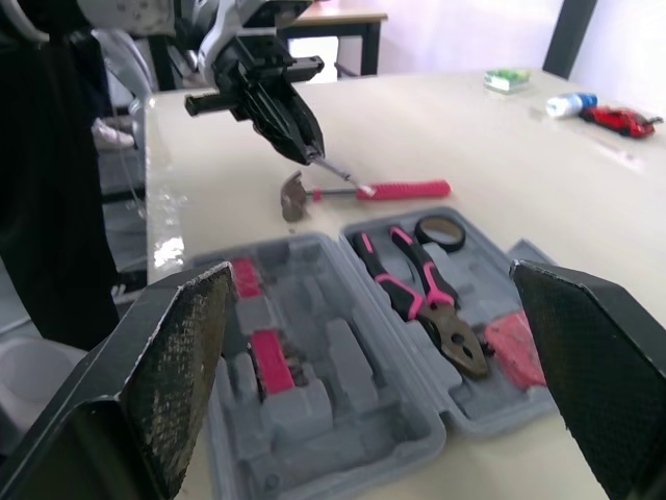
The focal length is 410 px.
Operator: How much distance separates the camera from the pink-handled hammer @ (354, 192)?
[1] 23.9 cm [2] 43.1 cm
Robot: 2
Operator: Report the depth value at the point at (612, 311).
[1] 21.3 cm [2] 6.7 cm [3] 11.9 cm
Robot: 2
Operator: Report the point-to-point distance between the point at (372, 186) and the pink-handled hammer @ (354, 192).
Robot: 2.0 cm
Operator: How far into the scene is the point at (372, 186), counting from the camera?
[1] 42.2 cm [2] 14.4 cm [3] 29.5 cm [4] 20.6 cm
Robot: 1
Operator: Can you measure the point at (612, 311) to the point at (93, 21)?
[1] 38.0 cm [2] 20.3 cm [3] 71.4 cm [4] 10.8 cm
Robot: 1
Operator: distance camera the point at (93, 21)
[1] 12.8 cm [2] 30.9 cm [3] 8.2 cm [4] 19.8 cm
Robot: 2
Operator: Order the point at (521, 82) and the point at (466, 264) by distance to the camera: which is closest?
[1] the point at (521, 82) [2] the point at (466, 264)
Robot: 2
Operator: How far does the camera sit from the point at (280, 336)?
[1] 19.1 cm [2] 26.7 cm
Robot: 2
